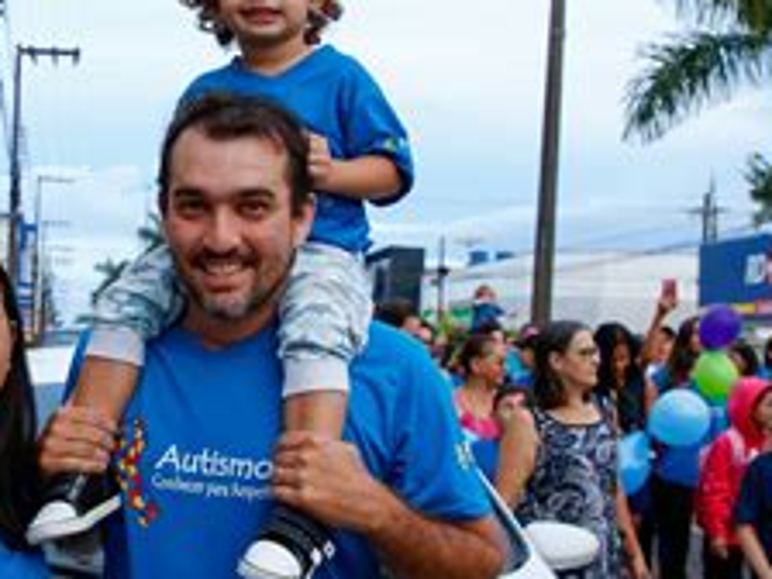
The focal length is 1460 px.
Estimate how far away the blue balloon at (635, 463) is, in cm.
784.2
